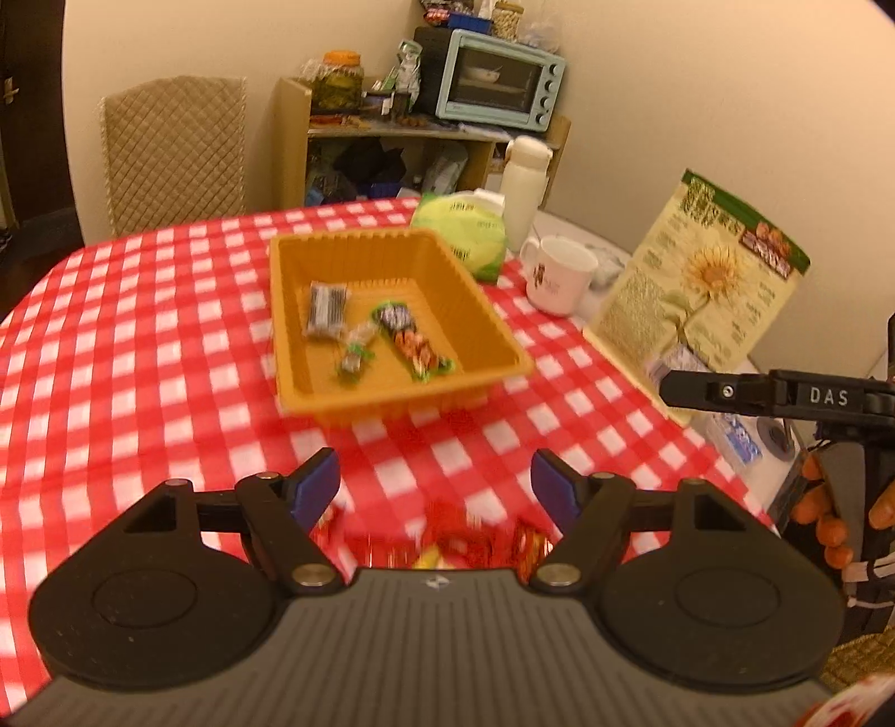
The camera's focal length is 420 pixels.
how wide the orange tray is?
~214 mm

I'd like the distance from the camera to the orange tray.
~536 mm

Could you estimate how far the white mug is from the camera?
~502 mm

